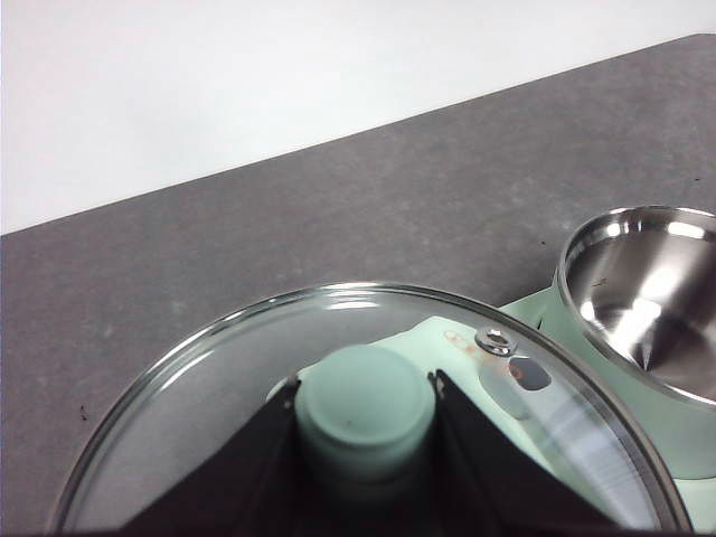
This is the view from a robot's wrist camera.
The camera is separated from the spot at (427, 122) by 0.71 metres.
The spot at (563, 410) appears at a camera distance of 0.16 metres.
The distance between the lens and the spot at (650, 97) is 0.73 metres.
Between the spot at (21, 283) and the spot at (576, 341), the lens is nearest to the spot at (576, 341).
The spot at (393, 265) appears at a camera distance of 0.52 metres.
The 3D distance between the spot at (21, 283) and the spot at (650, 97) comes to 0.83 metres.
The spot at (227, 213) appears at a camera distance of 0.59 metres.
